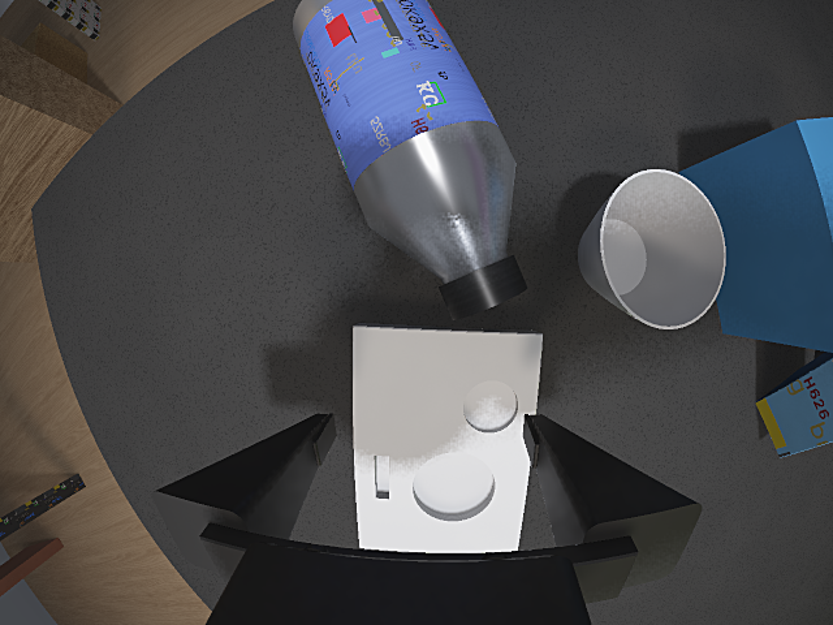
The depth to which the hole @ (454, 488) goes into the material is 6 millimeters.
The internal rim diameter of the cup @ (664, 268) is 58 millimeters.
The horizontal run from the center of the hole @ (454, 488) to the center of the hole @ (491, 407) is 42 millimeters.
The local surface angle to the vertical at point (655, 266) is 14°.
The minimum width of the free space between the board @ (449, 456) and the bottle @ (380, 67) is 9 millimeters.
